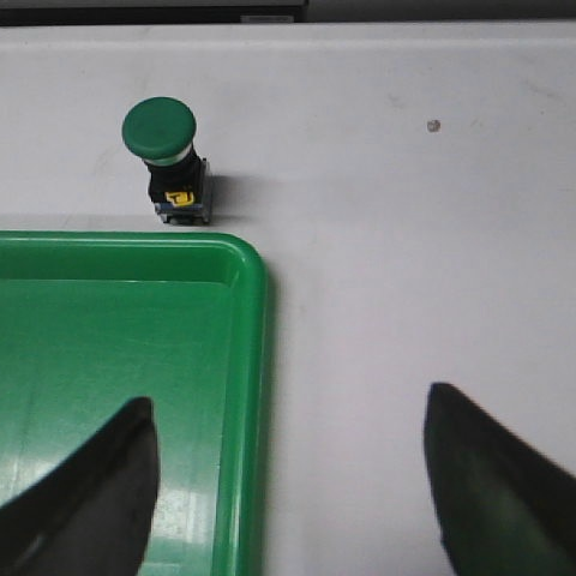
Input: How far must I translate sideways so my jaws align with the green button?
Output: 2.7 inches to the left, approximately.
Input: Need the vertical delta between the gripper's pointing axis and the green button in gripper coordinates.
Output: Roughly 1.4 inches up.
Input: Is the gripper going to be short of the green button even after moving 5 inches in the direction it points?
Output: Yes
